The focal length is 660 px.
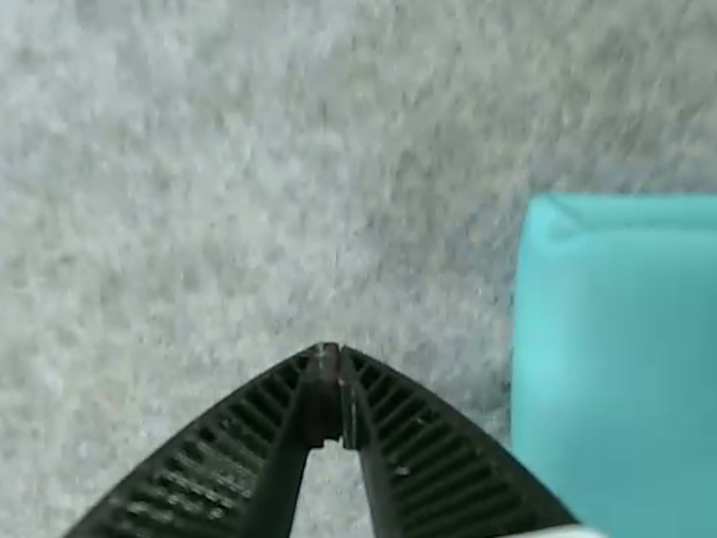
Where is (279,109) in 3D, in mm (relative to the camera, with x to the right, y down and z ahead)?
(-16, -33, 135)

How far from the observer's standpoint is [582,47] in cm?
13.1

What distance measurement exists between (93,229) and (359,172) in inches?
2.30

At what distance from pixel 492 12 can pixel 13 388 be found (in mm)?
133

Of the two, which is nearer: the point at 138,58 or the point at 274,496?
the point at 274,496

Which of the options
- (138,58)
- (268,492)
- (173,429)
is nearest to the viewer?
(268,492)

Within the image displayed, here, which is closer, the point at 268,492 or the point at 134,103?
the point at 268,492

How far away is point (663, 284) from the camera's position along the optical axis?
0.131 metres

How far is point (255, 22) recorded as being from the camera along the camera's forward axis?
5.15 inches

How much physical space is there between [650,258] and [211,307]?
9.2 centimetres

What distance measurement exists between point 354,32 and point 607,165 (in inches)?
2.32

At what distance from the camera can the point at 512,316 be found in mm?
147

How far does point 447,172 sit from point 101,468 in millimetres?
106

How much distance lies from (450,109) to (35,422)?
117 mm

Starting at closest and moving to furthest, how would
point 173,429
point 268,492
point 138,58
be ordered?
point 268,492 < point 138,58 < point 173,429

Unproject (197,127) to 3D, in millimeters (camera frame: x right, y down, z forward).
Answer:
(-33, -29, 136)

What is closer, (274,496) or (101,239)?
(274,496)

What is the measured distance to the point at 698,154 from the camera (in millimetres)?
136

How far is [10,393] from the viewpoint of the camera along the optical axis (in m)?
0.153

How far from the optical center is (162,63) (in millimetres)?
133

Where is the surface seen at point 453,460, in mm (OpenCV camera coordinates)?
(13, 27, 94)

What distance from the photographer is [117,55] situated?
132 millimetres

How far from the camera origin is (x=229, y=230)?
142 mm
